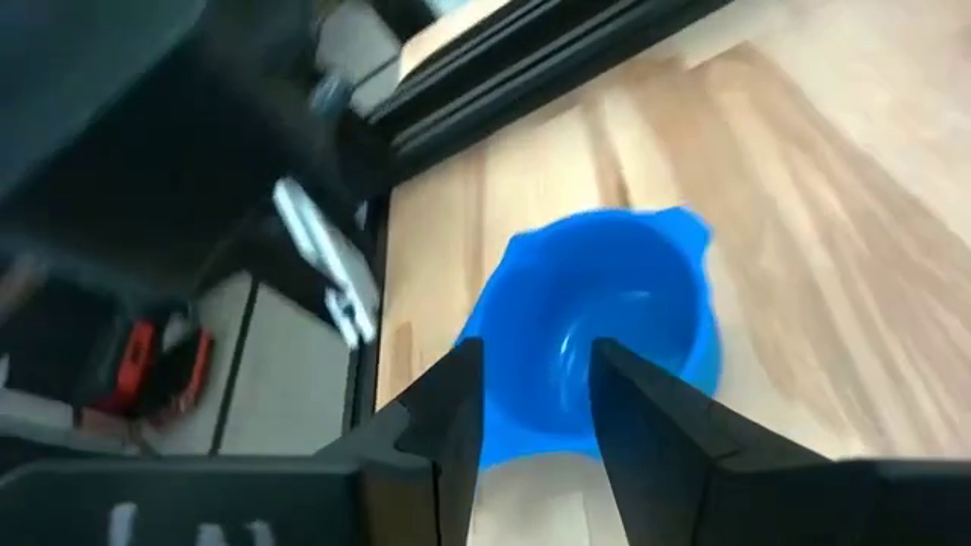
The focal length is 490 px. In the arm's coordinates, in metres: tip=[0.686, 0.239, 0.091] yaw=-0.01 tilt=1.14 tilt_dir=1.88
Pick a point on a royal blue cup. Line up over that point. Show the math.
Royal blue cup: pixel (600, 326)
Going straight down, the gripper lands at: (658, 458)
Gap right in the image ≈ -0.011 m
Gap up in the image ≈ 0.051 m
Image right, in the arm's axes = (cos(yaw), sin(yaw)) = (cos(-0.01), sin(-0.01)) = (1.000, -0.010)
Image up, in the arm's axes = (-sin(yaw), cos(yaw)) = (0.010, 1.000)
Move = gap right · image right + gap up · image up = -0.011 · (1.000, -0.010) + 0.051 · (0.010, 1.000) = (-0.010, 0.051) m
Goal = tip + move = (0.686, 0.239) + (-0.010, 0.051) = (0.676, 0.290) m
Length of the move = √((-0.010)² + 0.051²) = 0.052 m
Lined up before the move (within 0.02 m)? 0.052 ≥ 0.02, so no
